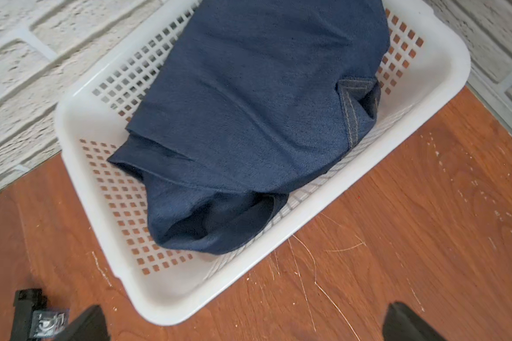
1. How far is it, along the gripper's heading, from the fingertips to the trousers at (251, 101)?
roughly 0.218 m
